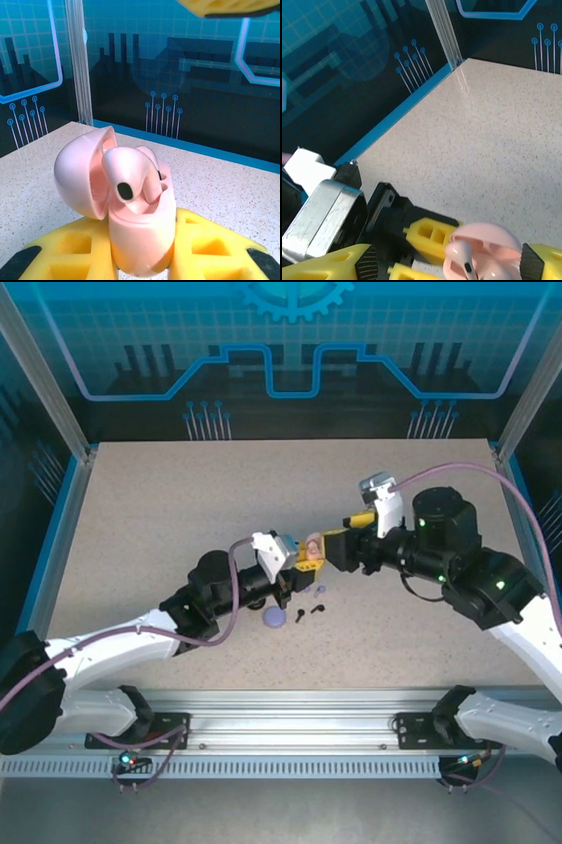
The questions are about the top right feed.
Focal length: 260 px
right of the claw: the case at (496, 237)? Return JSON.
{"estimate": true}
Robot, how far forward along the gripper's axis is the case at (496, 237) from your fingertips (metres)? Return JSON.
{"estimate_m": 0.048}
